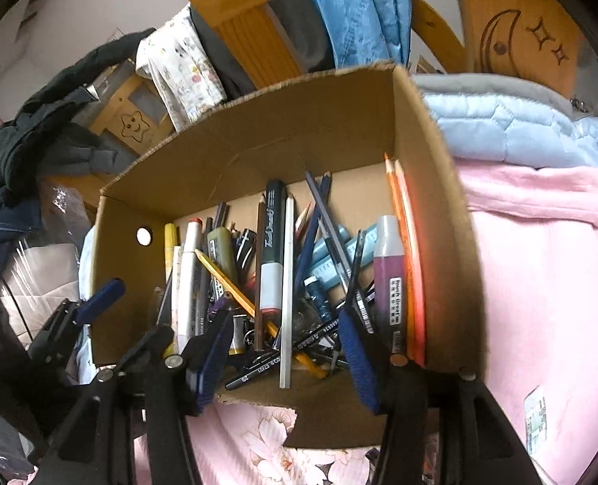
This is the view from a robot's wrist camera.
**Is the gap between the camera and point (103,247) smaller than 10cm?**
no

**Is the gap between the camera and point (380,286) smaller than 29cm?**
yes

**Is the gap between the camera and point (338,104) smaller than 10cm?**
no

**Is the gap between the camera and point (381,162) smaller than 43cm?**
yes

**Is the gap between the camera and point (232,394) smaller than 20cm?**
yes

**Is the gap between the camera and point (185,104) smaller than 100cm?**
yes

